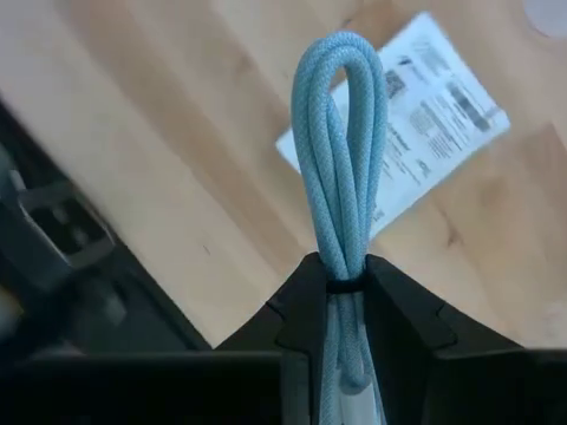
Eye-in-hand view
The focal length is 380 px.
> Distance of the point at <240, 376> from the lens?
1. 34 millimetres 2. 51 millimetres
1
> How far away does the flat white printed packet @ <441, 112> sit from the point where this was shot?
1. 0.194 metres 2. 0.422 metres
1
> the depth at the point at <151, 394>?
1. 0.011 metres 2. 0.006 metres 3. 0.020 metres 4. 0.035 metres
4
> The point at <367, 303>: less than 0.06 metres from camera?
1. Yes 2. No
2
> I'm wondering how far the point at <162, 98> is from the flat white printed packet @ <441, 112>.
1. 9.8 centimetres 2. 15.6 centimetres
2
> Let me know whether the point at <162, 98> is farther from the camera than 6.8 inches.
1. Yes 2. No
1
